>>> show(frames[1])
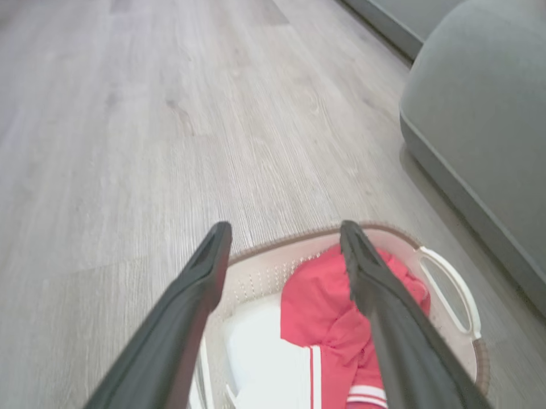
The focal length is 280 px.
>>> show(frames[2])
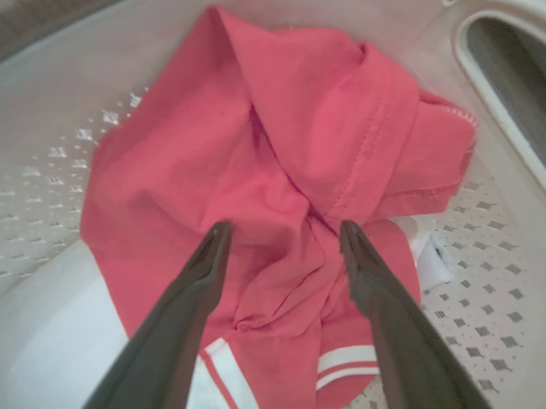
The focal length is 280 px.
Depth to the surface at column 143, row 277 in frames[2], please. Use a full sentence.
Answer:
The picture puts the surface at column 143, row 277 in frames[2] at a depth of 0.147 metres.
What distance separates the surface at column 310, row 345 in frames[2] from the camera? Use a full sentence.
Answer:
The surface at column 310, row 345 in frames[2] has a depth from the camera of 0.160 metres.
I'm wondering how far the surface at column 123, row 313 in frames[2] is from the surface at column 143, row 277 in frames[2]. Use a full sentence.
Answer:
The 3D distance between the surface at column 143, row 277 in frames[2] and the surface at column 123, row 313 in frames[2] comes to 0.026 metres.
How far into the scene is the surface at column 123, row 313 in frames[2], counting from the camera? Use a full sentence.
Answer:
From the lens, the surface at column 123, row 313 in frames[2] is about 0.154 metres away.
